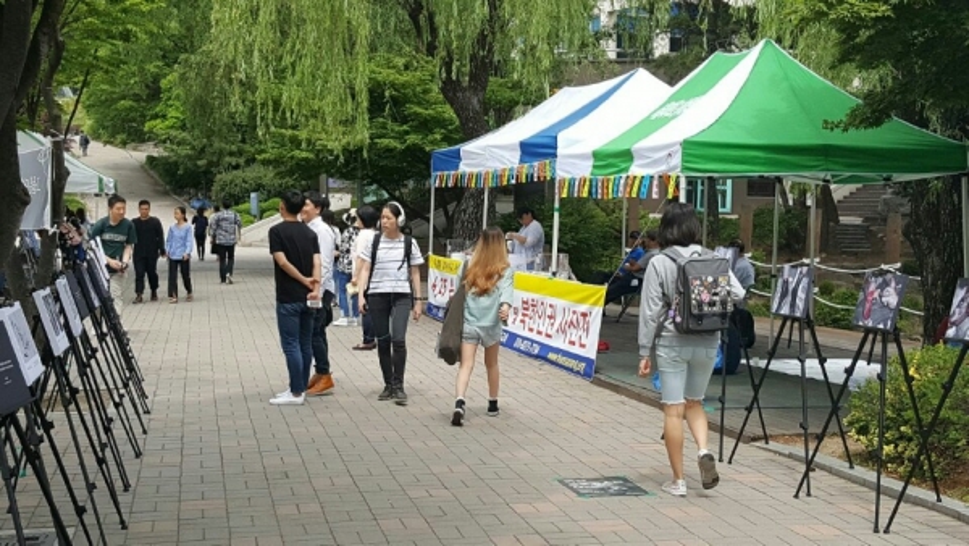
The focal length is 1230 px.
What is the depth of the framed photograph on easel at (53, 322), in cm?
663.7
